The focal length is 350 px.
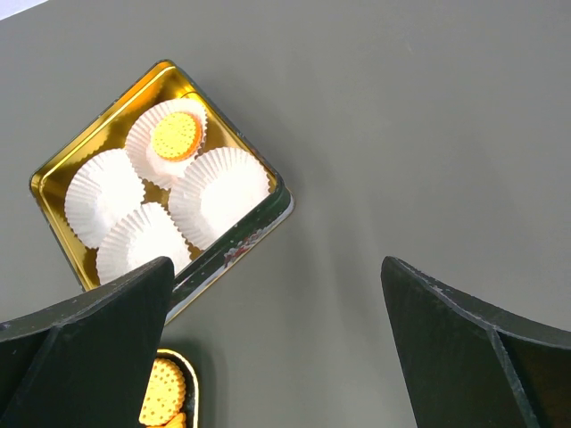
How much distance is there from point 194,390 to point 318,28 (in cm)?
34.0

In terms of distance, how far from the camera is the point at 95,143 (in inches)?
12.75

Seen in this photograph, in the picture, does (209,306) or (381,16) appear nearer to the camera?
(209,306)

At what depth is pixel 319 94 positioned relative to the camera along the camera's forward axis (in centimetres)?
32.2

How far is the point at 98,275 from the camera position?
0.939 ft

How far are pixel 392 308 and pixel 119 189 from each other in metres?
0.294

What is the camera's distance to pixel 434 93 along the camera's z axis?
29.5cm

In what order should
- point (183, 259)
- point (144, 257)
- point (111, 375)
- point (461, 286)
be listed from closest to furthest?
point (111, 375)
point (461, 286)
point (183, 259)
point (144, 257)

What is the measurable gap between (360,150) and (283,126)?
0.248 feet

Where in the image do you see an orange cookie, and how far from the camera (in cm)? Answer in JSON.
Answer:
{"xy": [175, 136], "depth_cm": 32.5}

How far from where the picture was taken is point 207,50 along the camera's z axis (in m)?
0.367

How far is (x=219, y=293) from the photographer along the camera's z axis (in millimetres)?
296

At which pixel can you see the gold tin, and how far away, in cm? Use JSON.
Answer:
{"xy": [223, 259], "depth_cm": 27.5}

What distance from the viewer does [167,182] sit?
12.16 inches

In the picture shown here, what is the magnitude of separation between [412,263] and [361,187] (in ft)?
0.238

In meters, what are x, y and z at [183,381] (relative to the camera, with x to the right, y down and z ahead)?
(-0.081, 0.130, 0.276)

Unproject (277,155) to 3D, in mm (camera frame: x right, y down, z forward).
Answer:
(-8, -55, 316)

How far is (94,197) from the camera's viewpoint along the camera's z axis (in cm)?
33.8

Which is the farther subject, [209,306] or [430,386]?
[209,306]
